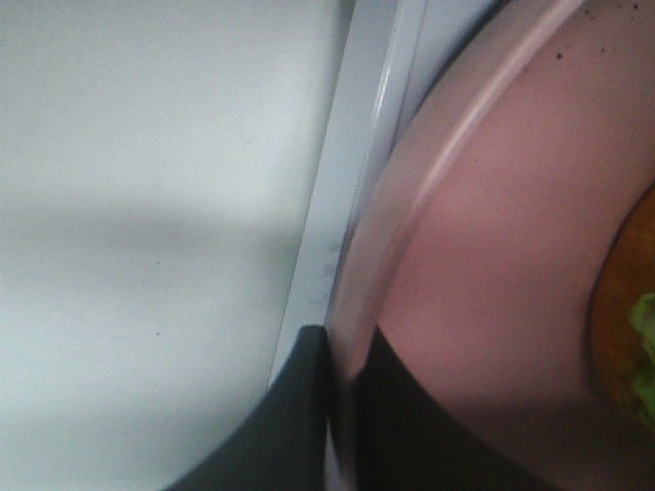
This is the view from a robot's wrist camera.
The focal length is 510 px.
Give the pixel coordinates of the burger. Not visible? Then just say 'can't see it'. column 628, row 306
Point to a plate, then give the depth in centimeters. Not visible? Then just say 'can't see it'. column 490, row 235, 13 cm
